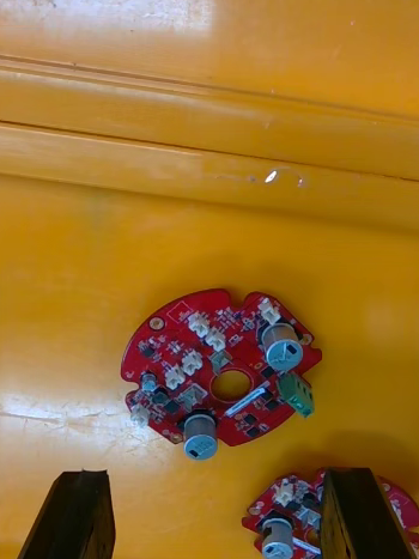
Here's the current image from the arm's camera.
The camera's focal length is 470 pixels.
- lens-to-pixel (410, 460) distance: 9.8 in.
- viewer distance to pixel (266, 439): 9.8 in.
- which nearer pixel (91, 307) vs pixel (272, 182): Pixel (272, 182).
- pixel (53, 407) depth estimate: 9.7 in.
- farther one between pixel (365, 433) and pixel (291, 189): Pixel (365, 433).
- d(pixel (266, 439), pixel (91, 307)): 4.5 in.
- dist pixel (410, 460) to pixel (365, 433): 1.2 in.
